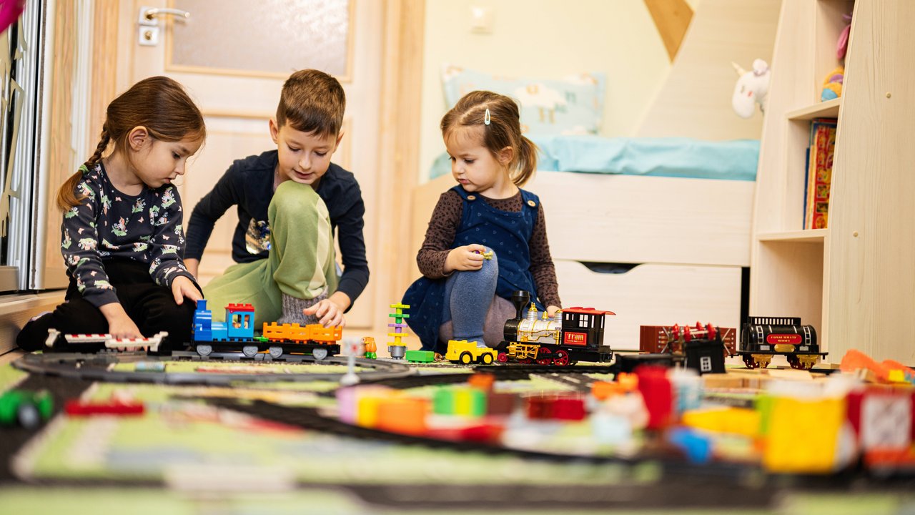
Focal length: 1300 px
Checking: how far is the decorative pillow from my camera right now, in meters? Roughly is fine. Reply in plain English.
It's roughly 4.4 m from the lens.
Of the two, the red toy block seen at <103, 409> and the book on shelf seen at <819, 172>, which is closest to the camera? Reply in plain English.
The closer one is the red toy block.
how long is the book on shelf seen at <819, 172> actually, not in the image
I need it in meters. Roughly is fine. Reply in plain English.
around 0.3 m
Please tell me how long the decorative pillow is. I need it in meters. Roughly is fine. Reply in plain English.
It measures roughly 0.6 m.
